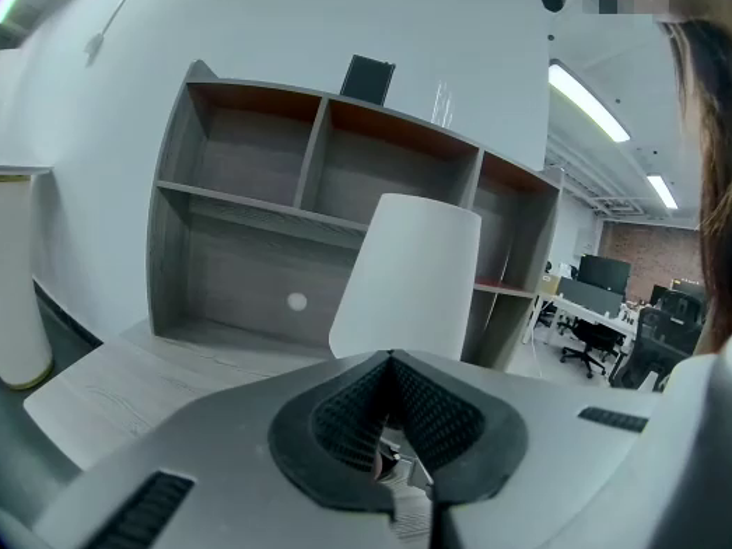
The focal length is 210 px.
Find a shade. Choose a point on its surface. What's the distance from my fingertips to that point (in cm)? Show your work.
Where the fingertips would meet: pixel (404, 348), depth ~ 11.0 cm
Shade: pixel (407, 294), depth ~ 17.5 cm
Forward = object depth - fingertip depth = 17.5 - 11.0 = 6.5 cm
Right of the fingertips ~ 0.7 cm
Down from the fingertips ~ -1.7 cm
Straight-line distance = sqrt(forward**2 + right**2 + down**2) = sqrt(6.5**2 + 0.7**2 + (-1.7)**2) = 6.8 cm
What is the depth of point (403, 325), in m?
0.175
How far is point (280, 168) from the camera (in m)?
0.426
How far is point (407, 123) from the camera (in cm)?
35.1
